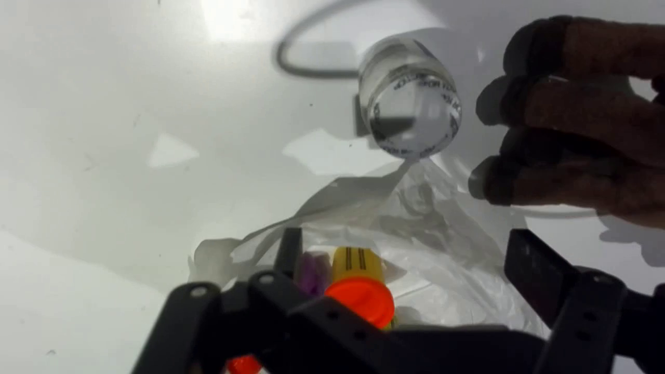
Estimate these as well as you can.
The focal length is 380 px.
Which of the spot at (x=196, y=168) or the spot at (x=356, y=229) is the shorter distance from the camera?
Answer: the spot at (x=356, y=229)
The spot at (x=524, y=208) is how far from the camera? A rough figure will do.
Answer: 11 inches
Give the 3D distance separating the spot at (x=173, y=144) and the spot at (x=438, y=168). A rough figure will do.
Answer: 7 inches
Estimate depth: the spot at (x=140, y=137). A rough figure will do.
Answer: 10 inches
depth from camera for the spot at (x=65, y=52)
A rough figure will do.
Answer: 9 inches
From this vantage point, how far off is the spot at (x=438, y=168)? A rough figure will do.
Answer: 11 inches
